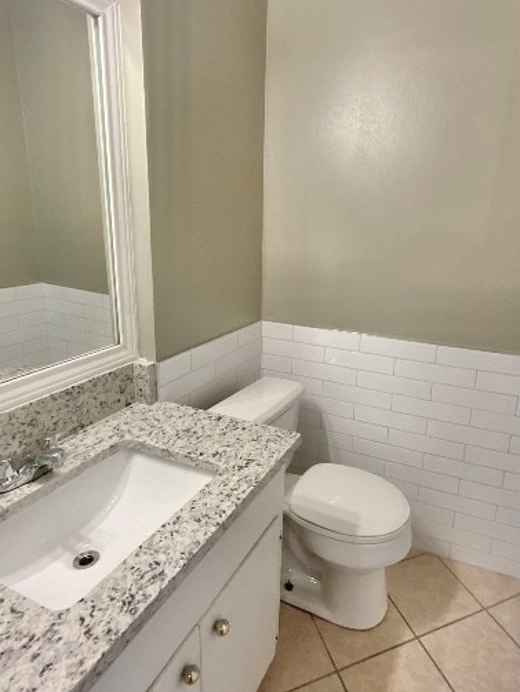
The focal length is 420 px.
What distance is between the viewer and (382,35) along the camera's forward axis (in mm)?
1337

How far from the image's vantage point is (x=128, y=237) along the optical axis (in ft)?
4.04

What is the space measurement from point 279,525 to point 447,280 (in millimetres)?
1014

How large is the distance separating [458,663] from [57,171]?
1.92 metres

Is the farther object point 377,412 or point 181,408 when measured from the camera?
point 377,412

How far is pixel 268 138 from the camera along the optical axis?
1.62m

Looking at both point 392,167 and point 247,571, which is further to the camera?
point 392,167

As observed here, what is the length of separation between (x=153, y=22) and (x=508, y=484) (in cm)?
188

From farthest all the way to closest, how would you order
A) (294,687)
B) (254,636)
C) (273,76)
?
1. (273,76)
2. (294,687)
3. (254,636)

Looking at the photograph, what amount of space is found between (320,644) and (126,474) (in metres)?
0.93

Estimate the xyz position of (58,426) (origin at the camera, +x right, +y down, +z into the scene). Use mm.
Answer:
(-483, 195, 1113)

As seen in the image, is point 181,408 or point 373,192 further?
point 373,192

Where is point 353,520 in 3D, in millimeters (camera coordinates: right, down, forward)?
(310, 556, 1333)

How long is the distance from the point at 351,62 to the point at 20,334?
1364 millimetres

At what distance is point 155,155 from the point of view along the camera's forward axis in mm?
1176

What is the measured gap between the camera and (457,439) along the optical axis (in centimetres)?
156

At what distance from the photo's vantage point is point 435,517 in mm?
1696

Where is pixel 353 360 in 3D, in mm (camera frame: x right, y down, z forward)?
(399, 57, 1695)

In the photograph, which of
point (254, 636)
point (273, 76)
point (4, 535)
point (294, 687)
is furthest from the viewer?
point (273, 76)

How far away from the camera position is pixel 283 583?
1.60 metres

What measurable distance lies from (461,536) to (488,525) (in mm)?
127

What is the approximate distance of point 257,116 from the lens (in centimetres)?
156

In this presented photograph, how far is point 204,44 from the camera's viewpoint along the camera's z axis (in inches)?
49.8
